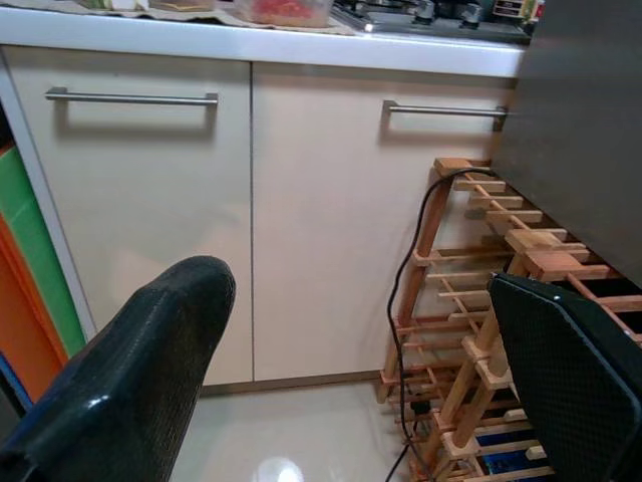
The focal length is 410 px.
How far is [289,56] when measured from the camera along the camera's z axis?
1.704 feet

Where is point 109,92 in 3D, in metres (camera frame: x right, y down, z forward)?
(-0.270, -0.195, 0.516)

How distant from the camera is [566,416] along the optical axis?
0.238ft

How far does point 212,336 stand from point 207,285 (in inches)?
0.50

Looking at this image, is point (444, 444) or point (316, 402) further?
point (316, 402)

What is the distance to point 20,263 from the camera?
58.1 cm

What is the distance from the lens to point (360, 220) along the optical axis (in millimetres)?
696

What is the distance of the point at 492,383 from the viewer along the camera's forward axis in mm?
532

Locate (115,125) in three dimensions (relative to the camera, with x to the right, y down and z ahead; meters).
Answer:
(-0.275, -0.161, 0.541)

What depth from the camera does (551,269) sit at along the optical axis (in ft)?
1.42

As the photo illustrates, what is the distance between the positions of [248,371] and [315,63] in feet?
2.12

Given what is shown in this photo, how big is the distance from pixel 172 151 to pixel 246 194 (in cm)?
12.4

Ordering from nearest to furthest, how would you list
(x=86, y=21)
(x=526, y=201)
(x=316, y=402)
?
(x=86, y=21) → (x=526, y=201) → (x=316, y=402)

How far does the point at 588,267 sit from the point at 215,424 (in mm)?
793

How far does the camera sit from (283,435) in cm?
89.1

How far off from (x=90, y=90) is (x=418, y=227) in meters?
0.52

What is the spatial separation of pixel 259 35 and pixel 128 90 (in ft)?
0.59

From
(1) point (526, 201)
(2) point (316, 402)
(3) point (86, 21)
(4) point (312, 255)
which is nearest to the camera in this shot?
(3) point (86, 21)

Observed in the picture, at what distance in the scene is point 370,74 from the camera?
1.848 ft

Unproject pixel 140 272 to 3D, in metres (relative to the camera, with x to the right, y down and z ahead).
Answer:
(-0.308, 0.047, 0.692)

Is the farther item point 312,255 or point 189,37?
point 312,255

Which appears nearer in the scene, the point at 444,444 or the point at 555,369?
the point at 555,369

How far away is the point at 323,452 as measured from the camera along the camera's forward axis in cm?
86.8
